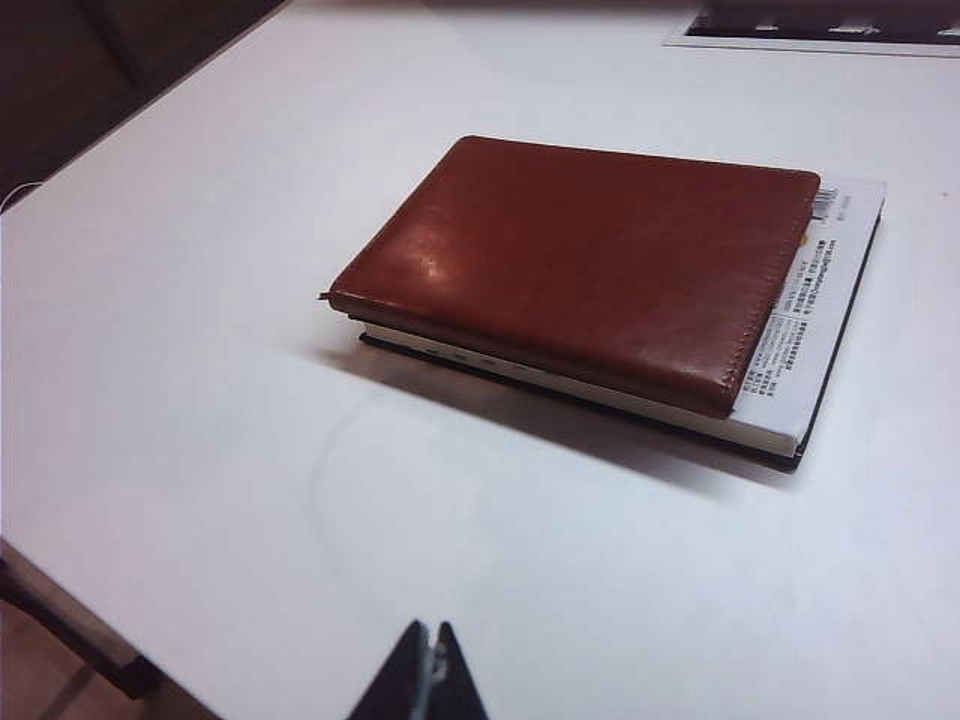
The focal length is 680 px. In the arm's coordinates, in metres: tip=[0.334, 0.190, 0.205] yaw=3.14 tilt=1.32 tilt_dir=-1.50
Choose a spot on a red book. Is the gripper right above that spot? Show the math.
Red book: pixel (585, 264)
Spot straight below the gripper: below the image
Offset right in the image ≈ 0.019 m
Offset up in the image ≈ 0.226 m
Image right, in the arm's axes = (cos(yaw), sin(yaw)) = (cos(3.14), sin(3.14)) = (-1.000, 0.002)
Image up, in the arm's axes = (-sin(yaw), cos(yaw)) = (-0.002, -1.000)
Move = offset right × image right + offset up × image up = 0.019 × (-1.000, 0.002) + 0.226 × (-0.002, -1.000) = (-0.019, -0.226) m
New position = tip + move = (0.334, 0.190) + (-0.019, -0.226) = (0.315, -0.036) m
Length of the move = √((-0.019)² + (-0.226)²) = 0.227 m
Lined up (within 0.02 m)? 0.227 ≥ 0.02, so no
